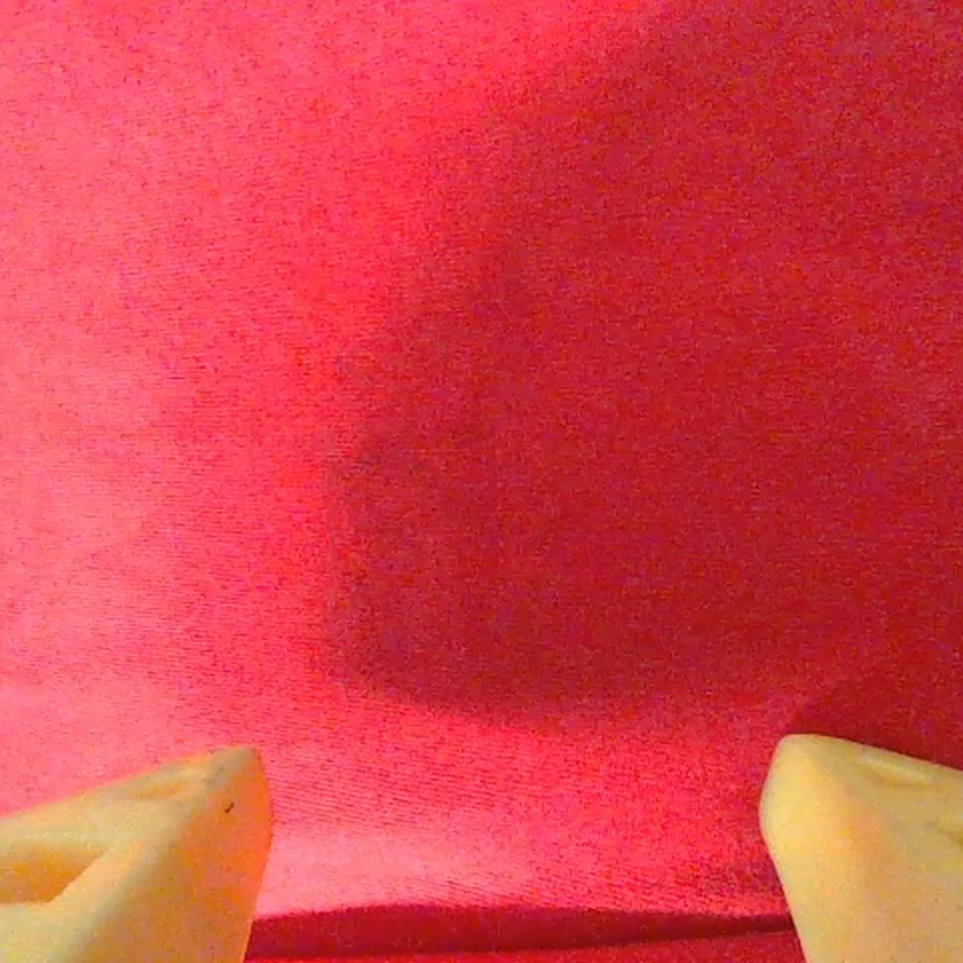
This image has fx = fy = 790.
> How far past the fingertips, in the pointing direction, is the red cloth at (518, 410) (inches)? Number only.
0.8
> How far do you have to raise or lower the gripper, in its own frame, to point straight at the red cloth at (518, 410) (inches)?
up 1.5
